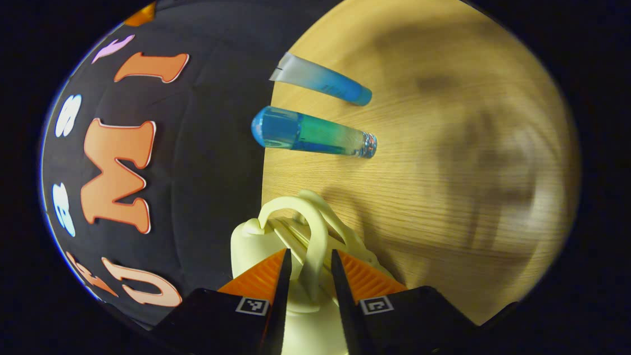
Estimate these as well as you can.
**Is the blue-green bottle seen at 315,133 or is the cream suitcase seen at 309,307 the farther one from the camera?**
The blue-green bottle.

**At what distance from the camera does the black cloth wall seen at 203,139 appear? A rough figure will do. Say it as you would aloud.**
Fifty-one centimetres.

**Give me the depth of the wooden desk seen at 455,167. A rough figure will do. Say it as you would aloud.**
Fourteen centimetres.

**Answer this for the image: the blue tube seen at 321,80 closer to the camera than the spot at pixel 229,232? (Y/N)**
Y.

